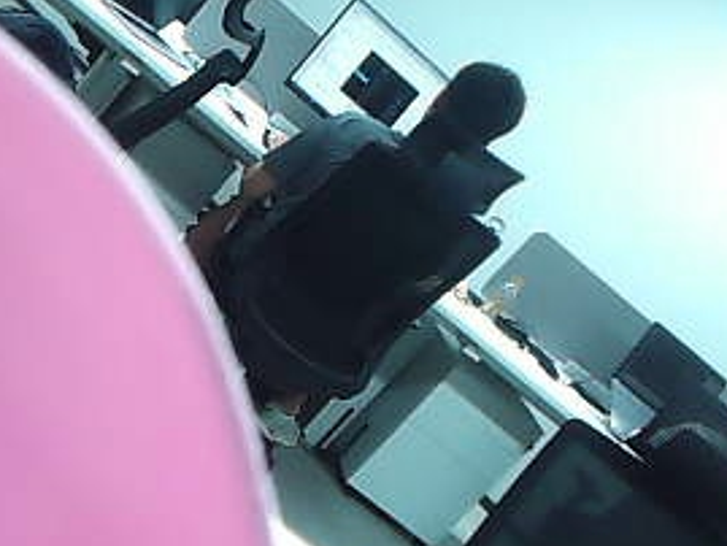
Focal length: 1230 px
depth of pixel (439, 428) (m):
4.29
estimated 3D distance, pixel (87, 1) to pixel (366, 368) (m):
1.30
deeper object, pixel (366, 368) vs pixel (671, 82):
pixel (671, 82)
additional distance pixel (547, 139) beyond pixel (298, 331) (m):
1.42
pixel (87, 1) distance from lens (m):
3.41
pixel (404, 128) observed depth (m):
3.88
